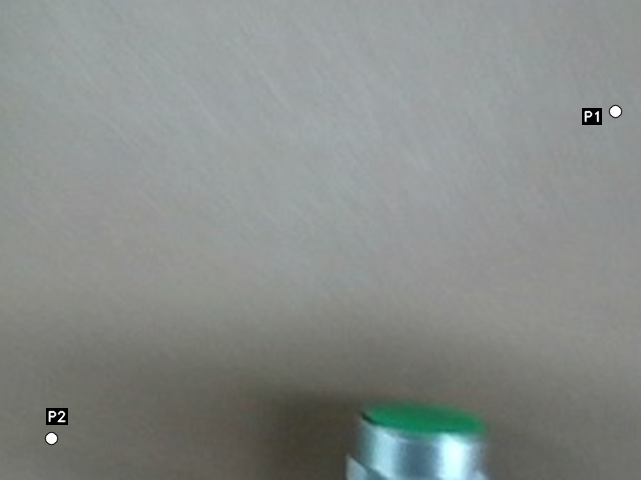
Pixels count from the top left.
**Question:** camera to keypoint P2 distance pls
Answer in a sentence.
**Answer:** That's 208mm.

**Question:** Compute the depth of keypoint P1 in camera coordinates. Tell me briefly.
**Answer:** 206mm, roughly.

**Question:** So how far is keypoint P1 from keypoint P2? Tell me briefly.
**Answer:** Somewhere around 145mm.

